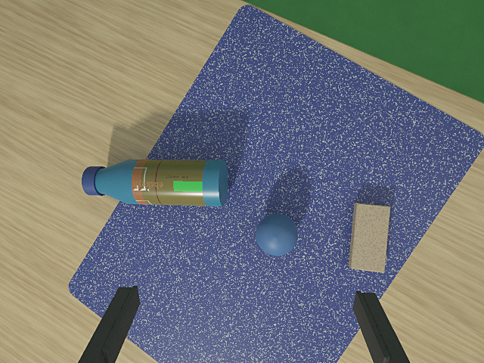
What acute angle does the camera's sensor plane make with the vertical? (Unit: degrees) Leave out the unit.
82
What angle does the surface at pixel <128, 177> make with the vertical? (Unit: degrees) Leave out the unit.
81
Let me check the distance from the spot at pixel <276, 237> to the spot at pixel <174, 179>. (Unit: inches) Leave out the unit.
4
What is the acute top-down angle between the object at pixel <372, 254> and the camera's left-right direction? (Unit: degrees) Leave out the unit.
84
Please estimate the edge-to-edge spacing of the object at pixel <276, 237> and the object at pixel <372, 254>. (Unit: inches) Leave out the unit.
2
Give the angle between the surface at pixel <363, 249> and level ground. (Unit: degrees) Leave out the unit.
0
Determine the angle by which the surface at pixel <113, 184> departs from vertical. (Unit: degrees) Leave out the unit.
68
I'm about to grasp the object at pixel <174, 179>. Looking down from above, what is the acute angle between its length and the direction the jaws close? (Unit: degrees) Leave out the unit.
0
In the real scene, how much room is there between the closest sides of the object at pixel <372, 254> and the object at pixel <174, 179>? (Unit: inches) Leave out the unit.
5
